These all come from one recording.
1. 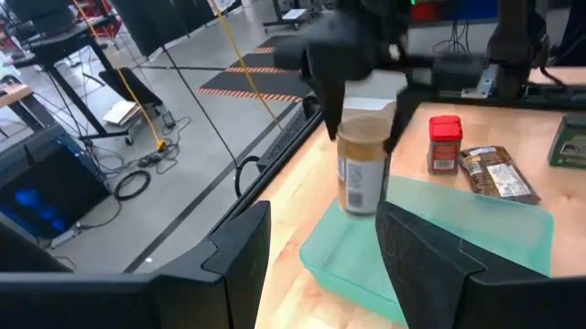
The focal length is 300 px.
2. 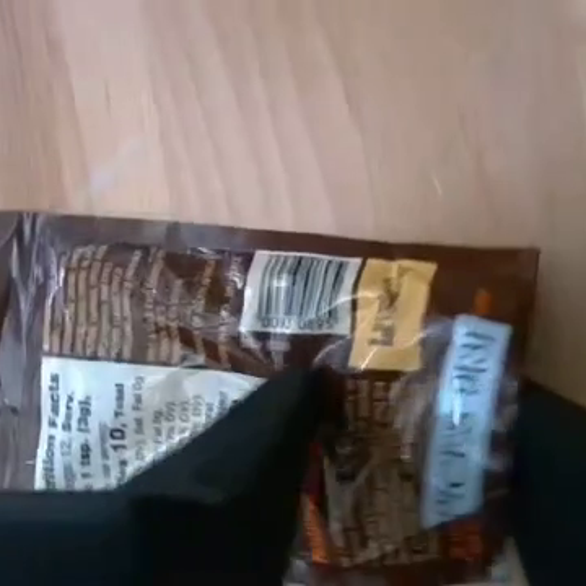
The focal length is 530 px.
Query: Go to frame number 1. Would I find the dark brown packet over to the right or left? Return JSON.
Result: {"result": "right"}
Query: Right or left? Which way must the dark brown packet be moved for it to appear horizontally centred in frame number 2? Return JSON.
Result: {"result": "right"}
